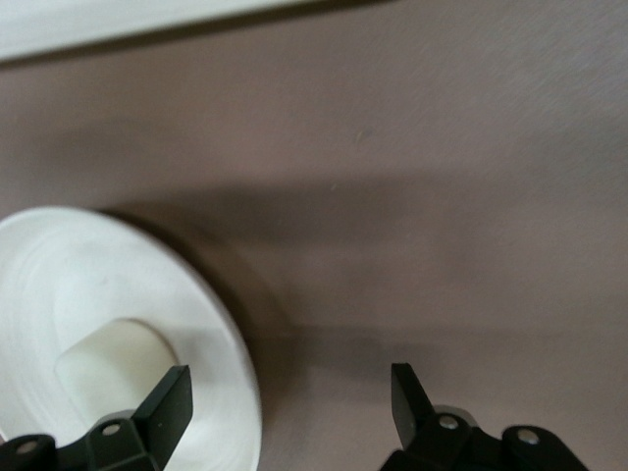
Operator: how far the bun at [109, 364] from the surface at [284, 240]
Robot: 11.0 cm
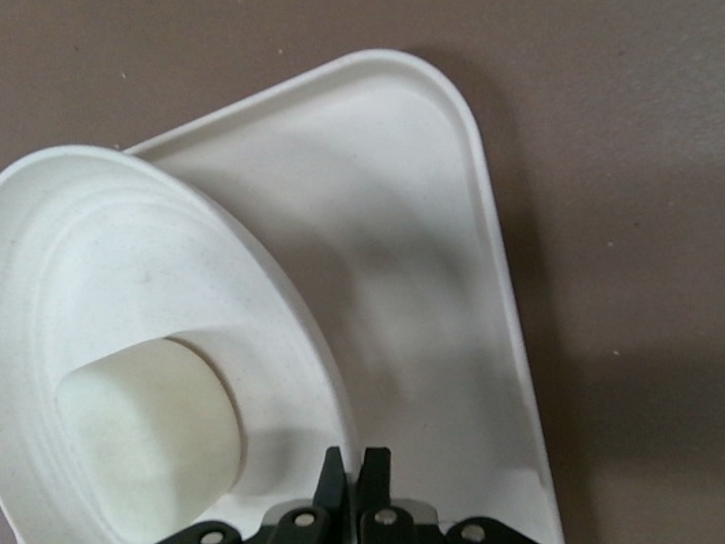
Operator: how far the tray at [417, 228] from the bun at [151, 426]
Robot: 10.1 cm
